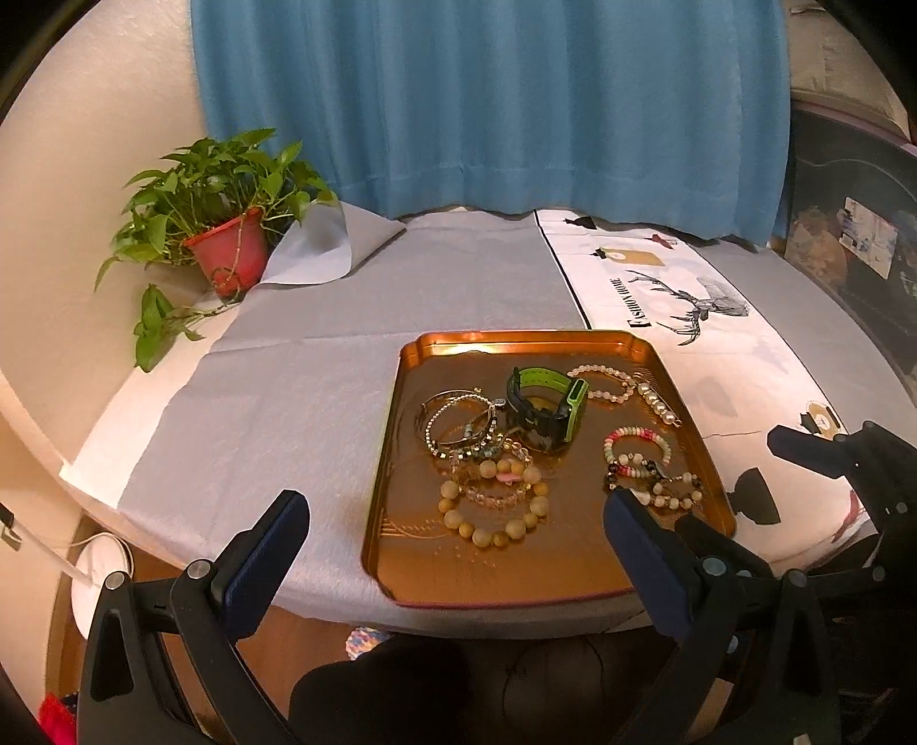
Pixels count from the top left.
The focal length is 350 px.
Question: To pick up the watch, how wide is it across (cm)? Tell me briefly.
Answer: Around 6.0 cm, I'd say.

Question: I want the one farther from the camera, the watch or the orange tray. Tell me briefly.
Answer: The watch is deeper.

Question: What's the straight distance from the potted plant at (227, 200) over to the watch at (559, 425) (cm)? Tell me briefly.
Answer: About 59.0 cm, straight-line.

